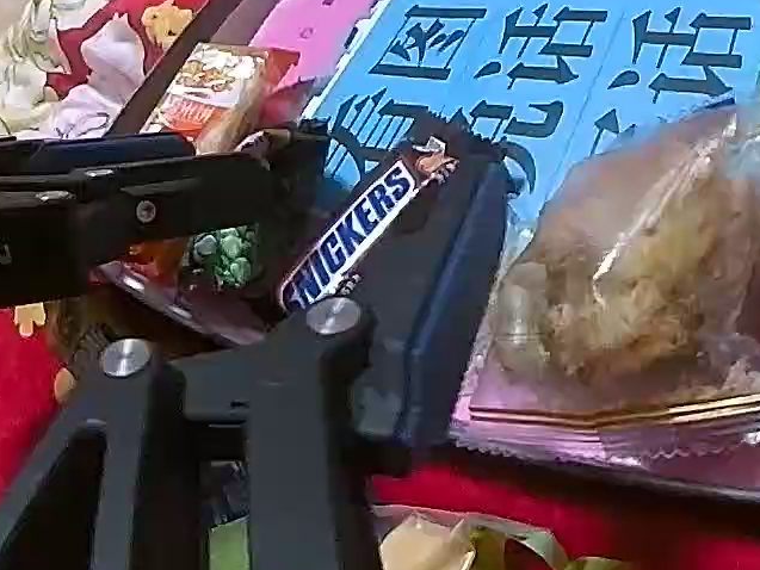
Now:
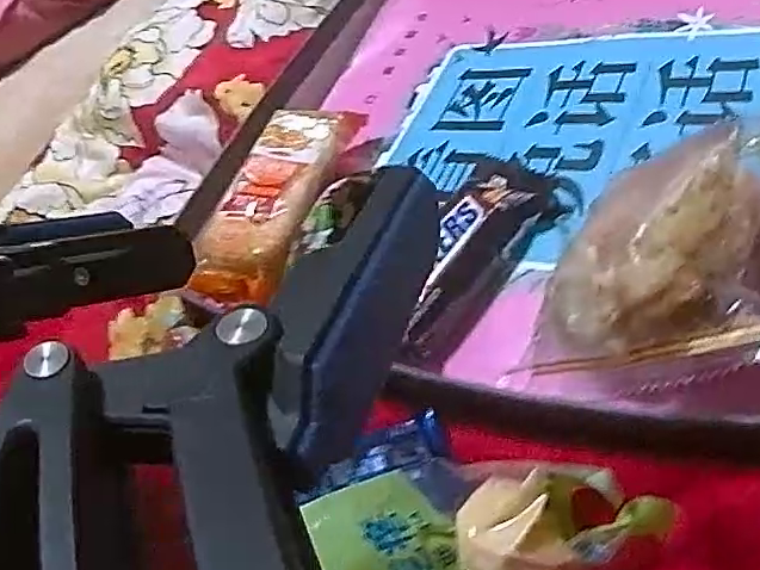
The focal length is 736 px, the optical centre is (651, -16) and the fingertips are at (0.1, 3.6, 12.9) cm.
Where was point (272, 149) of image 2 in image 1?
[189, 89]
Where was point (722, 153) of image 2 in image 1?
[719, 147]
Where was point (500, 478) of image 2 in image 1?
[421, 522]
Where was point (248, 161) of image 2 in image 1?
[163, 101]
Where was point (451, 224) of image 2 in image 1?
[383, 196]
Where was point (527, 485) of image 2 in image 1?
[454, 537]
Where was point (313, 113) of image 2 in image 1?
[238, 49]
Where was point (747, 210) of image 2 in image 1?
[747, 228]
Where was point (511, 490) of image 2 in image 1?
[436, 537]
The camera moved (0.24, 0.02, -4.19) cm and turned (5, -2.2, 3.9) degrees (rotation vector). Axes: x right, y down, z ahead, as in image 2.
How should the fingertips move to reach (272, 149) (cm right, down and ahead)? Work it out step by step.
Same point in image 1: (189, 89)
Lens distortion: too large to triangulate
Depth by eye ≈ 27.2 cm
Right of the camera ≈ -15.8 cm
Down from the camera ≈ 6.9 cm
Offset = (right, down, depth) − fingertips = (-15.8, 6.9, 27.2) − (0.1, 3.6, 12.9) = (-15.9, 3.3, 14.3) cm
Between the fingers? no
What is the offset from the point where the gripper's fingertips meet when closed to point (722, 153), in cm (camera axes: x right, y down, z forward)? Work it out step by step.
Same point in image 1: (719, 147)
Lens distortion: small
With the camera's turn undone = (719, 147) rotated by (-5, 2.2, -3.9) degrees = (763, 211)
Shift in y = 211 − 153 = 58 px
Pixels from centre = 211 − (-16) = 227 px
Depth = (focal length × move down − pixels from centre × move ahead) ÷ shift = (736 × 0.02 − 227 × (-4.19)) ÷ 58 = (14.72 − (-951.13)) ÷ 58 = 965.85 ÷ 58 = 16.7 cm
Right of the camera = (x − centre x) × depth ÷ focal length = (722 − 651) × 16.7 ÷ 736 = 1.6 cm
Down from the camera = (y − centre y) × depth ÷ focal length = (153 − (-16)) × 16.7 ÷ 736 = 3.8 cm
Offset = (right, down, depth) − fingertips = (1.6, 3.8, 16.7) − (0.1, 3.6, 12.9) = (1.5, 0.2, 3.8) cm
Between the fingers? no
